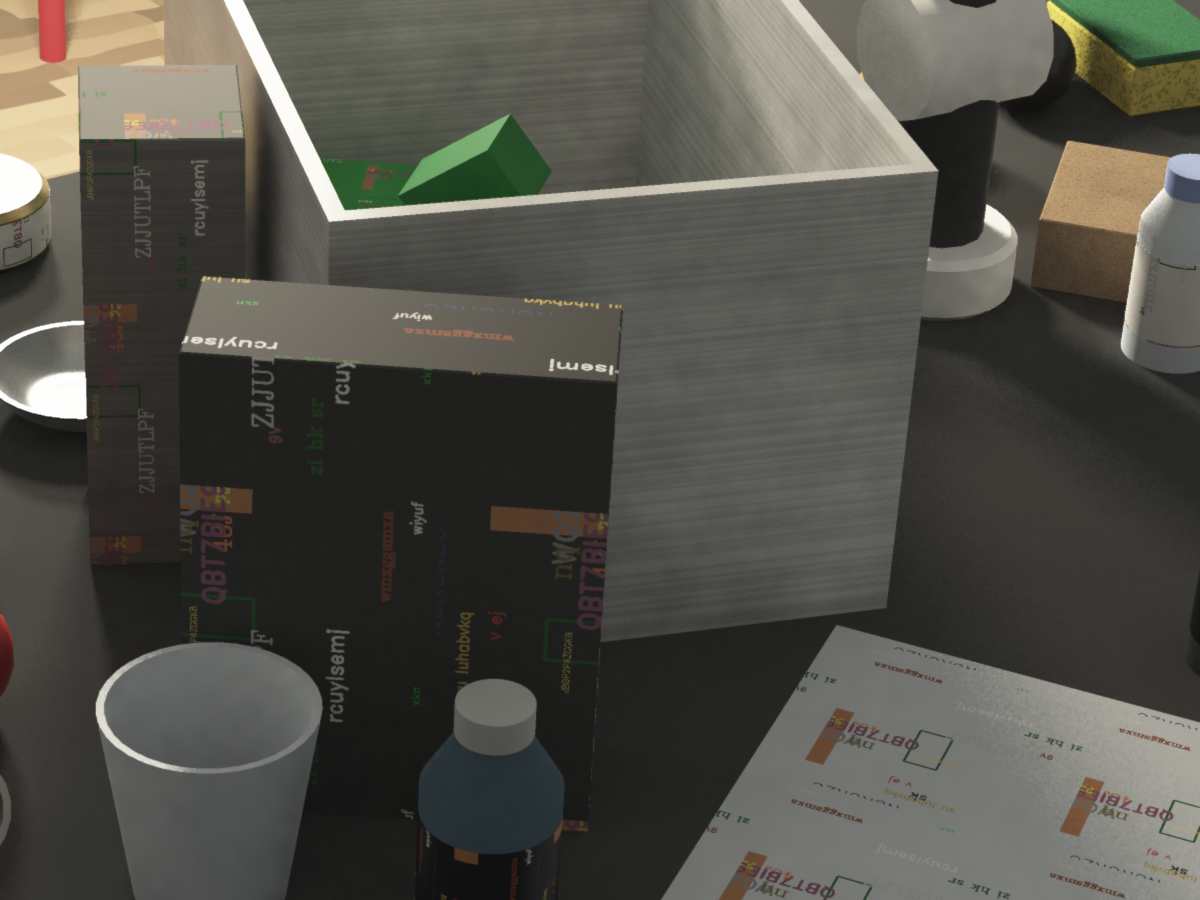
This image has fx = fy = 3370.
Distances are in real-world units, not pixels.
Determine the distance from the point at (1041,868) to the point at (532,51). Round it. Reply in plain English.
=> Somewhere around 0.6 meters.
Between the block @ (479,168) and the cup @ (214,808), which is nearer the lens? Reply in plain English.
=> That would be the cup.
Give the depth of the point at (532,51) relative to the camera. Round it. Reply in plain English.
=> It's about 1.8 meters away.
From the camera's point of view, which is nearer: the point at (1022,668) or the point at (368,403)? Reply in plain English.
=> Should be the point at (368,403).
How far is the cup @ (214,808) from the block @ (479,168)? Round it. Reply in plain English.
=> I get 0.4 meters.
